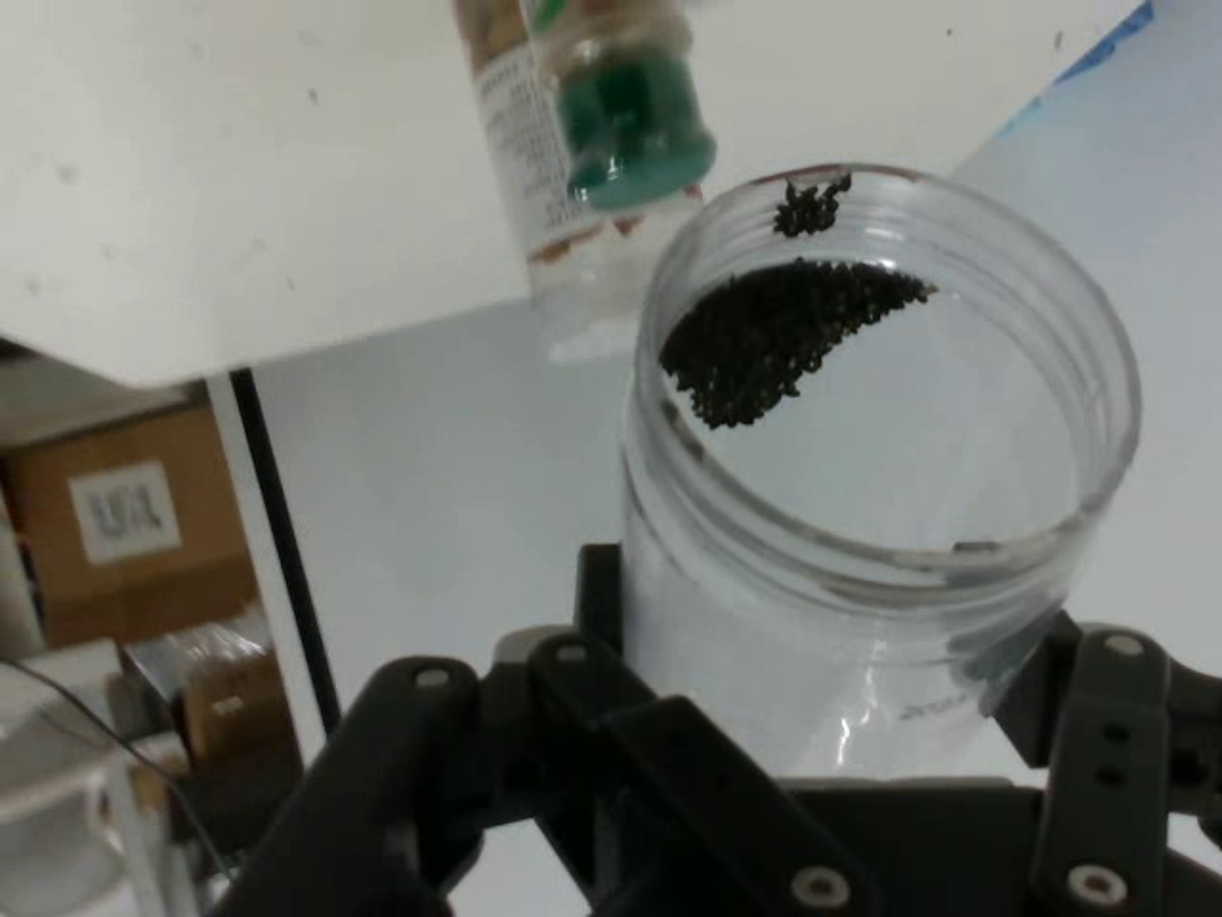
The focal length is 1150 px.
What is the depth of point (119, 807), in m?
2.68
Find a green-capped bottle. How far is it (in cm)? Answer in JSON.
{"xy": [611, 134], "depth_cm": 25.8}
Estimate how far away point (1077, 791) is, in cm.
10.7
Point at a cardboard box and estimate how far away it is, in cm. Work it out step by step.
Location: (115, 516)
Endpoints: (106, 431), (158, 632)
Size in pixels = √((158 − 106)² + (632 − 431)²) = 208 px
True size ≈ 22.9 cm
Depth = focal length × true size / size in pixels = 1150 × 22.9 / 208 = 126.6 cm
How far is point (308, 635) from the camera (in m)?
1.00
